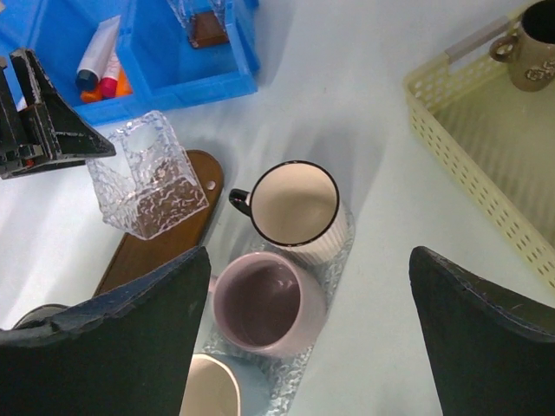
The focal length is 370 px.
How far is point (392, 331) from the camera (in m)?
0.389
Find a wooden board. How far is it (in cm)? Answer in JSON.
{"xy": [141, 256], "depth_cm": 45.6}
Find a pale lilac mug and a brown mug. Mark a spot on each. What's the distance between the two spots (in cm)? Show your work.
Pale lilac mug: pixel (269, 298), depth ~ 41.3 cm
Brown mug: pixel (537, 51), depth ~ 38.8 cm
Gap in the image plane ~ 38.8 cm
Depth gap = 41.3 - 38.8 = 2.5 cm
Distance = sqrt(gap in the image plane**2 + depth gap**2) = sqrt(38.8**2 + 2.5**2) = 38.9 cm
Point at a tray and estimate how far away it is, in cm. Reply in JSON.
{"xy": [284, 370], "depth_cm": 39.7}
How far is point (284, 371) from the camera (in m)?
0.396
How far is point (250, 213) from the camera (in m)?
0.361
